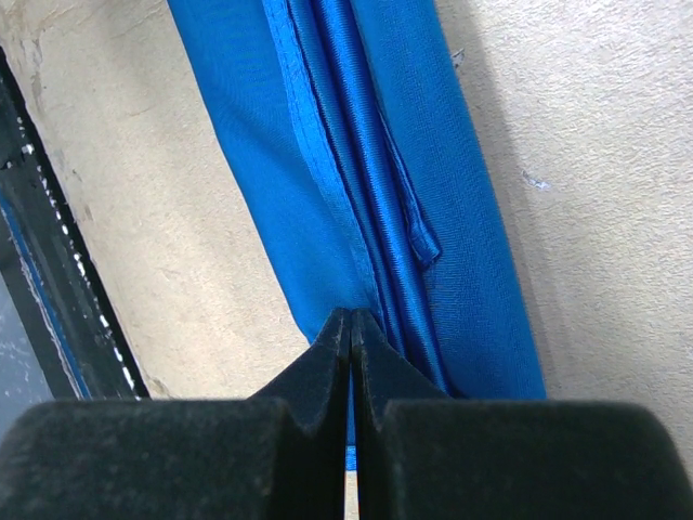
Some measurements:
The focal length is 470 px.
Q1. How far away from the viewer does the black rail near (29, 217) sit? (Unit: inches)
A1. approx. 11.6in

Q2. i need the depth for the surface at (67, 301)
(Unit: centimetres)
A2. approx. 29.2cm

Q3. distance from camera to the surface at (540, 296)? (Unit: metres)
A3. approx. 0.122m

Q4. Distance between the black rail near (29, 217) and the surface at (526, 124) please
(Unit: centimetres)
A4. approx. 30.2cm

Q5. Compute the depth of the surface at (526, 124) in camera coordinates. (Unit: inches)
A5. approx. 4.5in

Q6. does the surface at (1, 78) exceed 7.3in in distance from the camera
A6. yep

